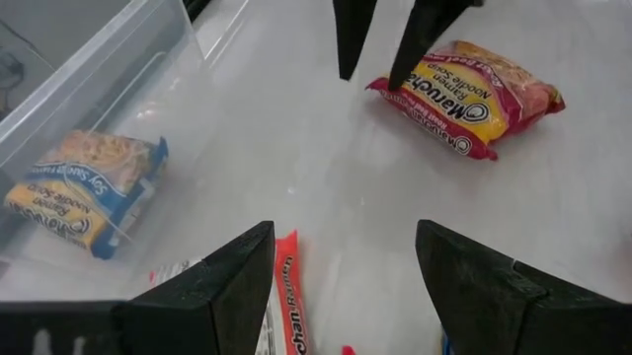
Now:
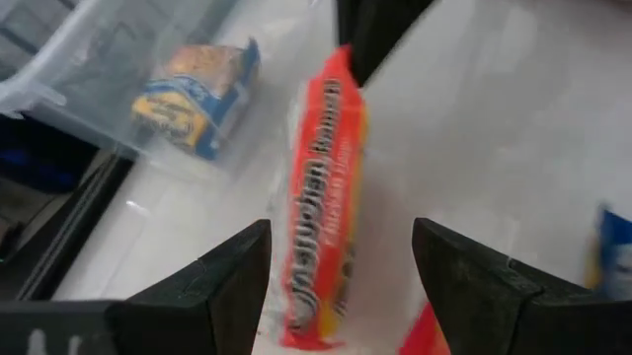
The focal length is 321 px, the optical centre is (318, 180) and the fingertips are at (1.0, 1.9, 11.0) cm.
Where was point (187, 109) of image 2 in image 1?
[82, 204]
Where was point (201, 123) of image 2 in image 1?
[101, 221]
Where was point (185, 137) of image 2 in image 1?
[78, 235]
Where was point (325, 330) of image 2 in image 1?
out of view
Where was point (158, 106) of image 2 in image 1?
[44, 197]
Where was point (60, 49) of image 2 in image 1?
out of view
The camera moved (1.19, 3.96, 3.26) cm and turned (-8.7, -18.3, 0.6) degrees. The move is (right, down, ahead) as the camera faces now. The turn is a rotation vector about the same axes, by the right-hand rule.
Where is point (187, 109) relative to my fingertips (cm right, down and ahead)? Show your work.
In image 1: (82, 204)
Lens distortion: small
Without the rotation = (82, 204) rotated by (8.7, 18.3, -0.6) degrees = (214, 156)
Shift in y = 156 - 109 = 47 px
Pixels from centre = 156 - 180 = -24 px
Depth = (focal length · move down - pixels from centre · move ahead) / shift = (321 · 3.96 - (-24) · 3.26) / 47 = (1271.16 - (-78.24)) / 47 = 1349.4 / 47 = 28.7 cm
Right of the camera = (x - centre x) · depth / focal length = (187 - 318) · 28.7 / 321 = -11.7 cm
Down from the camera = (y - centre y) · depth / focal length = (109 - 180) · 28.7 / 321 = -6.3 cm
From the fingertips = (right, down, depth) - fingertips = (-11.7, -6.3, 28.7) - (1.0, 1.9, 11.0) = (-12.7, -8.2, 17.7) cm
Between the fingers? no
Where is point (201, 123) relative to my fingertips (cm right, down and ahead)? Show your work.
In image 1: (101, 221)
Lens distortion: small
Without the rotation = (101, 221) rotated by (8.7, 18.3, -0.6) degrees = (229, 171)
Shift in y = 171 - 123 = 48 px
Pixels from centre = 171 - 180 = -9 px
Depth = (focal length · move down - pixels from centre · move ahead) / shift = (321 · 3.96 - (-9) · 3.26) / 48 = (1271.16 - (-29.34)) / 48 = 1300.5 / 48 = 27.1 cm
Right of the camera = (x - centre x) · depth / focal length = (201 - 318) · 27.1 / 321 = -9.9 cm
Down from the camera = (y - centre y) · depth / focal length = (123 - 180) · 27.1 / 321 = -4.8 cm
From the fingertips = (right, down, depth) - fingertips = (-9.9, -4.8, 27.1) - (1.0, 1.9, 11.0) = (-10.9, -6.7, 16.1) cm
Between the fingers? no
